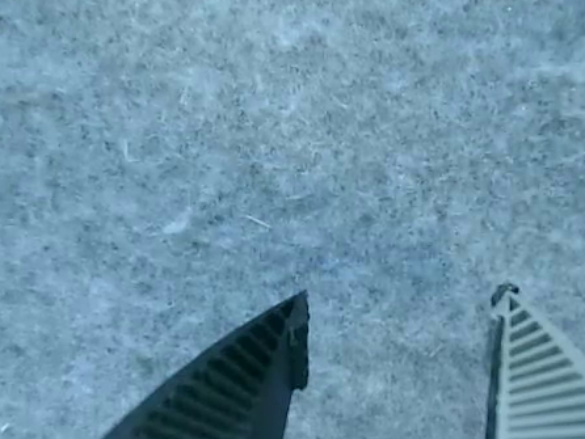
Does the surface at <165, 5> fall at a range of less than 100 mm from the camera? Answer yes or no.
No.
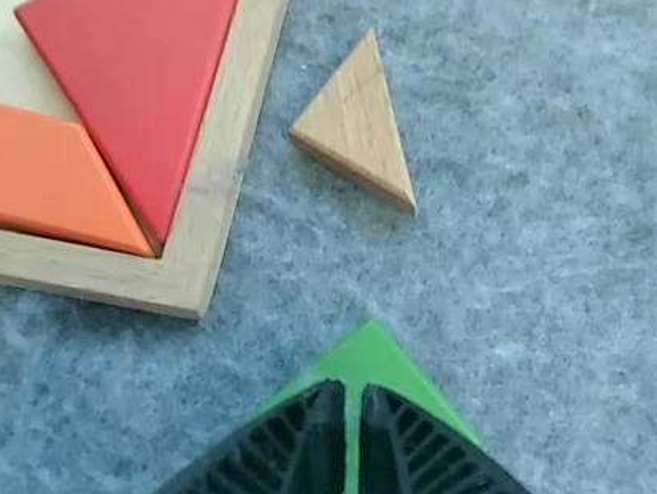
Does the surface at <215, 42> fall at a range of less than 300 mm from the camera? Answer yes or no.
Yes.
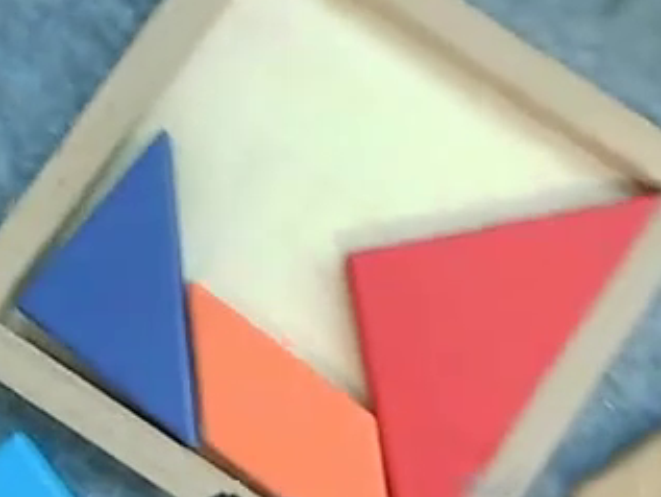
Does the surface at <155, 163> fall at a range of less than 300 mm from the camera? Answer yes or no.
Yes.
